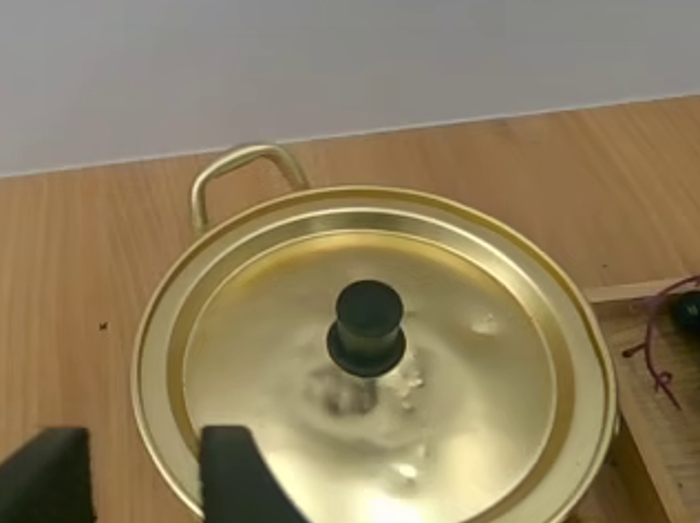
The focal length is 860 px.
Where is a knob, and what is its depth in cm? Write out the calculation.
Location: (367, 325)
Edge pixels: (366, 281), (366, 378)
Apparent size = 378 − 281 = 97 px
Actual size ≈ 3.5 cm
Depth = focal length × actual size ÷ apparent size = 860 × 3.5 ÷ 97 = 31.0 cm
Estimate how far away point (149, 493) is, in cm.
36.0
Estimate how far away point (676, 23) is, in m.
0.466
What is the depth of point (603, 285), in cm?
41.6
